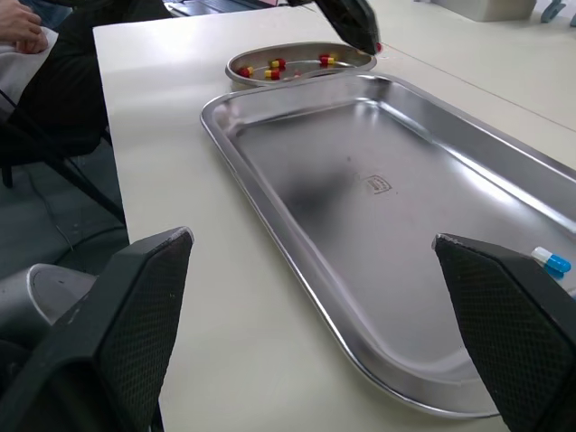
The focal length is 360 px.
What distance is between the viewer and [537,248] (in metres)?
0.212

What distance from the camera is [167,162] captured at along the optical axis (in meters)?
0.295

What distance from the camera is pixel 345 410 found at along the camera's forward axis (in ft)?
0.491

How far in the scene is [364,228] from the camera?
0.766 ft

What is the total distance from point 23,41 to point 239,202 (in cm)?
91.7

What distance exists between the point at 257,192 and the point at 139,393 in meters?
0.169

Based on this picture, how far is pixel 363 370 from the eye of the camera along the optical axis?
13.9 centimetres

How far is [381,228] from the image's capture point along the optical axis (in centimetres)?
23.4

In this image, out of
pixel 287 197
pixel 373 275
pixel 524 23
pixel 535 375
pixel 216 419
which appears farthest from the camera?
pixel 524 23

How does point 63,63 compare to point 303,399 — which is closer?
point 303,399

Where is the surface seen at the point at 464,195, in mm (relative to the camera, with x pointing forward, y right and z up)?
(261, 132, 15)

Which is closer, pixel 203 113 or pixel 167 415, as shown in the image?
pixel 167 415

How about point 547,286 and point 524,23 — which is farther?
point 524,23

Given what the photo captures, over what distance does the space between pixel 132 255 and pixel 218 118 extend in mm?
253

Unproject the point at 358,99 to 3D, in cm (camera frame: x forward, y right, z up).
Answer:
(36.9, 7.4, 12.2)

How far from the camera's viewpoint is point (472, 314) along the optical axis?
0.083 metres

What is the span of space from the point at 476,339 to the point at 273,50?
1.385 feet

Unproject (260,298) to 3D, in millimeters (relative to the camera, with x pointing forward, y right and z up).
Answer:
(193, -15, -45)

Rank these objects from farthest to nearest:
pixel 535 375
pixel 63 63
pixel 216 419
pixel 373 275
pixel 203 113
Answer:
pixel 63 63, pixel 203 113, pixel 373 275, pixel 216 419, pixel 535 375

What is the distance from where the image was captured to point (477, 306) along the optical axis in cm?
8.0

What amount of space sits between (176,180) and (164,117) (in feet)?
0.371

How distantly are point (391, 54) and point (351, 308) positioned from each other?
43.6cm

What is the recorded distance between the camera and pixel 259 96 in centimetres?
32.9
